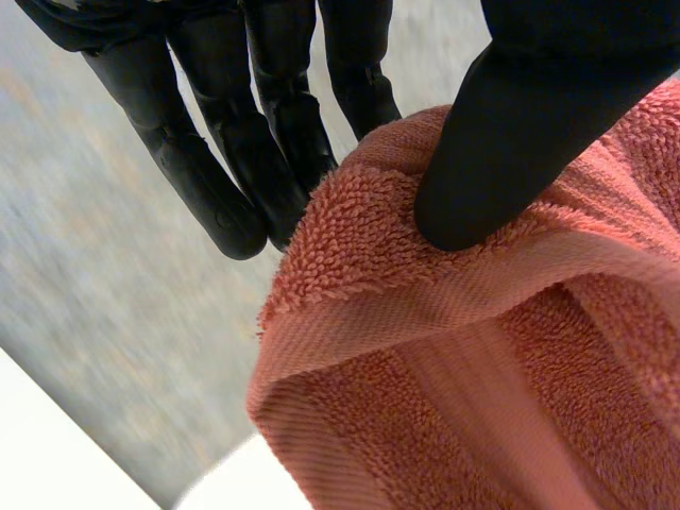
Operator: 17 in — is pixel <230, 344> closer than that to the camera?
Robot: No.
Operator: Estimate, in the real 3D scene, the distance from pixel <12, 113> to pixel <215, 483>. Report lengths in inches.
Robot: Estimated: 23.0 in.
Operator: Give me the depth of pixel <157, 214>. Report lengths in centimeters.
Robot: Looks like 58.9 cm.
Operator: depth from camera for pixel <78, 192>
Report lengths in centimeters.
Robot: About 55.7 cm from the camera.
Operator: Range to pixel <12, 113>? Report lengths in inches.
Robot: It's about 20.6 in away.
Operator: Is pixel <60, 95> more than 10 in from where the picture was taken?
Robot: Yes.
